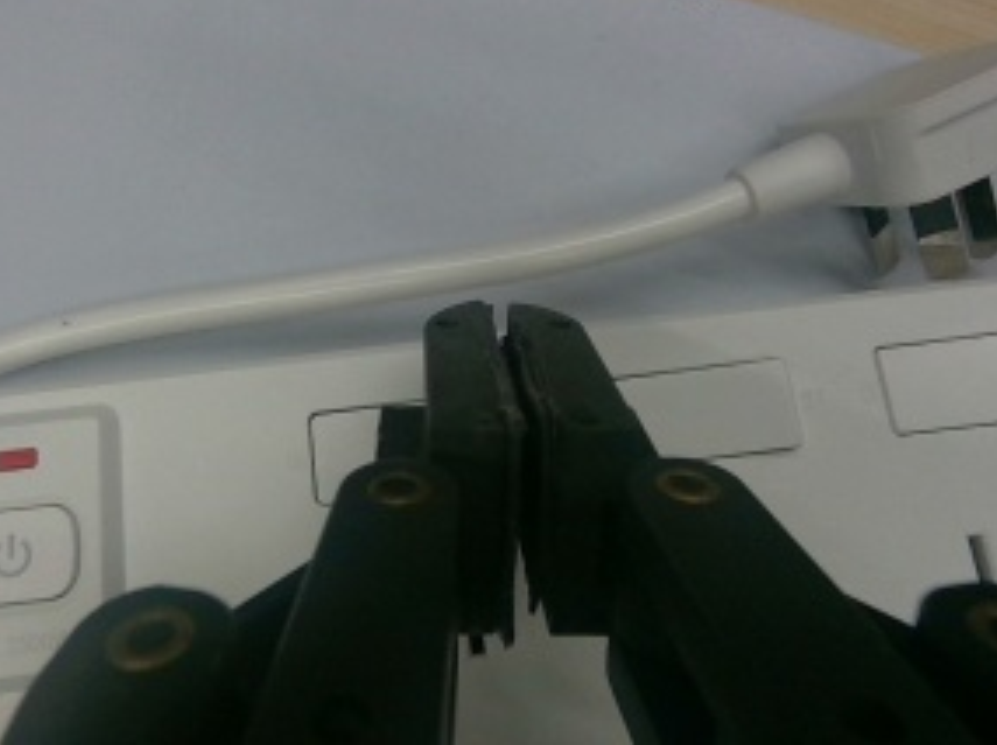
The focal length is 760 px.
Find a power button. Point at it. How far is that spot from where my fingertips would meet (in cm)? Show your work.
Where the fingertips would meet: pixel (488, 382), depth ≈ 11.2 cm
Power button: pixel (15, 543), depth ≈ 10.9 cm
Forward = object depth − fingertip depth = 10.9 − 11.2 = -0.3 cm
Right of the fingertips ≈ -6.8 cm
Down from the fingertips ≈ 2.3 cm
Distance = √(forward² + right² + down²) = √((-0.3)² + (-6.8)² + 2.3²) = 7.2 cm
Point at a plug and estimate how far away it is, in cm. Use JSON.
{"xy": [977, 106], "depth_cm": 11.4}
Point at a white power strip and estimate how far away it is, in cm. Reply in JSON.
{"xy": [939, 421], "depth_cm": 11.3}
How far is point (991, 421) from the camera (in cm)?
11.3
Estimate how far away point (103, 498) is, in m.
0.110
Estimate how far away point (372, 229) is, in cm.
14.8
